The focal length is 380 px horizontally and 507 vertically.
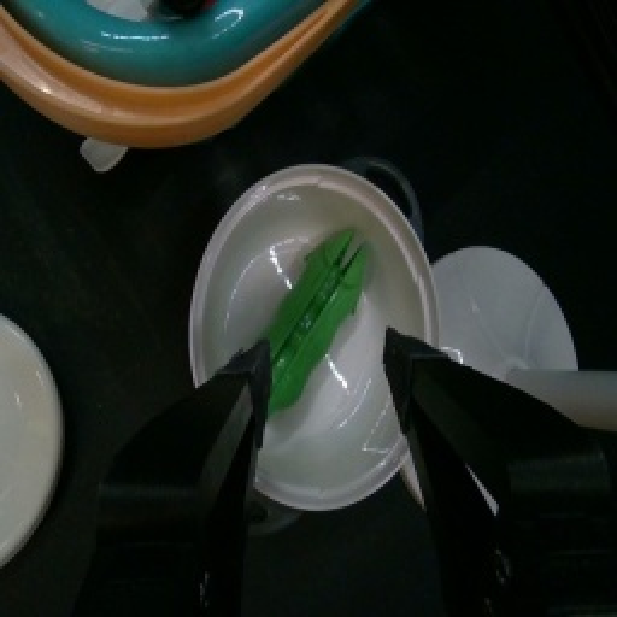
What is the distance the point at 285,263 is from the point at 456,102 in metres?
0.193

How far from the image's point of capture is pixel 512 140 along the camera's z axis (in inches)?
13.00

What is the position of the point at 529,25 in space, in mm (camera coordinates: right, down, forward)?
(205, -198, 347)

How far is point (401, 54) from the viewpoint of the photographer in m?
0.323

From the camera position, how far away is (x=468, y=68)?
0.332 meters

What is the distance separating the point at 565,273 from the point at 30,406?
0.416 meters

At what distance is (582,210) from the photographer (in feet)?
1.094

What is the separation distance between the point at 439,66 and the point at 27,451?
1.255 ft

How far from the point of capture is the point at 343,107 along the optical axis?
309 mm

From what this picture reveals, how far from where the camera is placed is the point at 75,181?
27.3 cm

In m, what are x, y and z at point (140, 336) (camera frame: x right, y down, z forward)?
(-0.119, 0.014, 0.268)

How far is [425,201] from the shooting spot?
1.016 feet

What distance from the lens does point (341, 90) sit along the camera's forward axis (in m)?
0.311

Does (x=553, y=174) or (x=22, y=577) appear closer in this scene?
(x=22, y=577)

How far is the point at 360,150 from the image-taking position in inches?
12.07

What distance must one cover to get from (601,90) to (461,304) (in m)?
0.218

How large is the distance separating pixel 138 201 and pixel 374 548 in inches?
10.26

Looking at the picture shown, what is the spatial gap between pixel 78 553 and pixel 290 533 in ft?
0.464

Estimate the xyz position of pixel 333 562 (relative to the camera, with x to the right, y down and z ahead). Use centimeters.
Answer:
(1.9, 13.9, 27.5)
